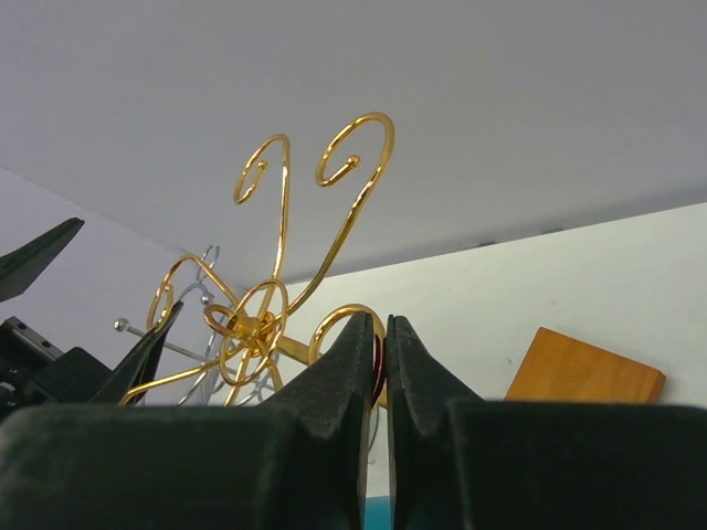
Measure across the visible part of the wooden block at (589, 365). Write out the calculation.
Real size ≈ 11.5 cm
Endpoints: (521, 364), (649, 367)
Size in the image = √((649 − 521)² + (367 − 364)²) = 128 px
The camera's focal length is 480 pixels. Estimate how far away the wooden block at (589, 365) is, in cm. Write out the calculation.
Distance = focal length × real size / size in the image = 480 × 11.5 / 128 = 43.1 cm
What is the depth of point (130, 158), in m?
0.648
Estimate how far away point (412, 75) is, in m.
0.428
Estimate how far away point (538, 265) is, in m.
0.552
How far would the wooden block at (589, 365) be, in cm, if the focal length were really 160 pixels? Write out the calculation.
Distance = focal length × real size / size in the image = 160 × 11.5 / 128 = 14.4 cm
